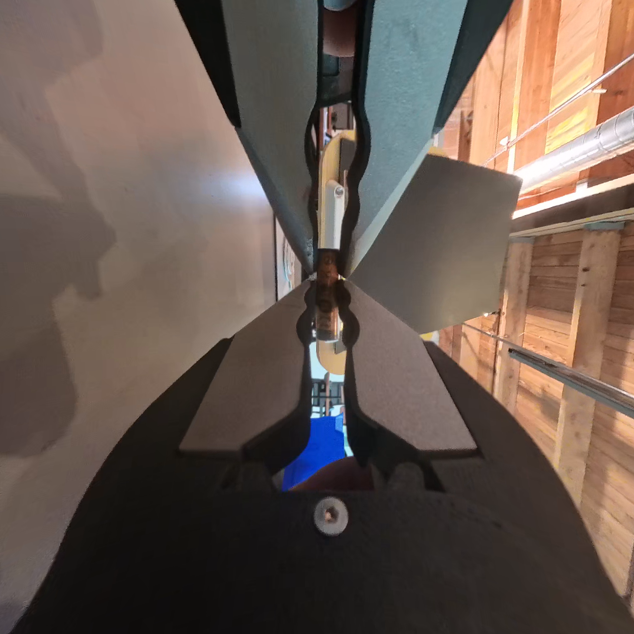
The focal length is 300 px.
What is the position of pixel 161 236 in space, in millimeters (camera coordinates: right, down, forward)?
(-80, -42, 159)

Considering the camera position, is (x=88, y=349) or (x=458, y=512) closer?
(x=458, y=512)

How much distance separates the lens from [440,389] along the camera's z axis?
77mm

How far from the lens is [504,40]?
14.888 ft

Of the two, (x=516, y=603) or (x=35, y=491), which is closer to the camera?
(x=516, y=603)

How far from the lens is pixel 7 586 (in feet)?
0.298

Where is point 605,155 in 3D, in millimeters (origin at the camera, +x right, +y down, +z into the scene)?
(2079, -1162, 2031)

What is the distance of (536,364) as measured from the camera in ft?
10.315

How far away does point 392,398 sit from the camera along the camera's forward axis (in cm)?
7.5

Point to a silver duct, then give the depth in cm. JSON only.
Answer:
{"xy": [608, 136], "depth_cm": 192.3}

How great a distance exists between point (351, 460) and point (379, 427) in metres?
0.037

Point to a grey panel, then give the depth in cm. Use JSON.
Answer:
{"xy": [435, 255], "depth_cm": 49.0}

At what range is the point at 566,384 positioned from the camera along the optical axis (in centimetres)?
269.1

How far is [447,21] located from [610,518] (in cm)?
432.2

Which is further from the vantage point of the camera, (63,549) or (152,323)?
(152,323)

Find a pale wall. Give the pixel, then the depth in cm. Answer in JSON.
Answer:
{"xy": [127, 186], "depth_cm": 13.2}

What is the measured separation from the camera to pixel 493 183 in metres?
0.523

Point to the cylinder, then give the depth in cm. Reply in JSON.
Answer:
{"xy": [325, 309], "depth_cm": 13.3}

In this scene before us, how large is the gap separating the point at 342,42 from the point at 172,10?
117 millimetres

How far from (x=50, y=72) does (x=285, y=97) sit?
0.076 m

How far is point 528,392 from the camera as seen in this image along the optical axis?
3.943 meters
